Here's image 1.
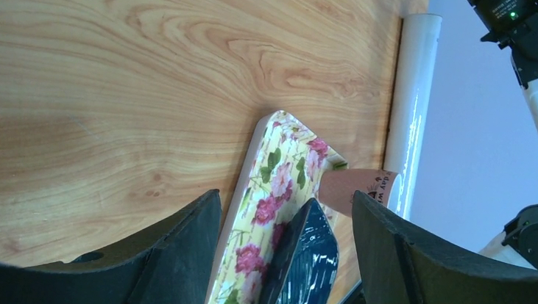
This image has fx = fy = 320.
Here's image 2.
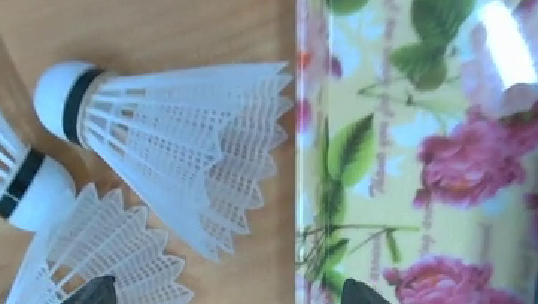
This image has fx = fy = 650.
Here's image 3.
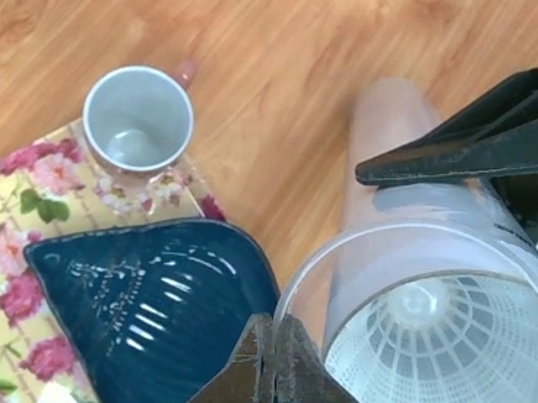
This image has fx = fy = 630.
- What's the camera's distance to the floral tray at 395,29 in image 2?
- 21.5 centimetres from the camera.
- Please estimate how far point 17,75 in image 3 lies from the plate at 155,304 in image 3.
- approx 20.3 centimetres
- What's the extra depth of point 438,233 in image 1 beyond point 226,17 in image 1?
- It's 55.6 centimetres farther away.
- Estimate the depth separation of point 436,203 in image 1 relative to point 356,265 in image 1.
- Approximately 19.5 centimetres.
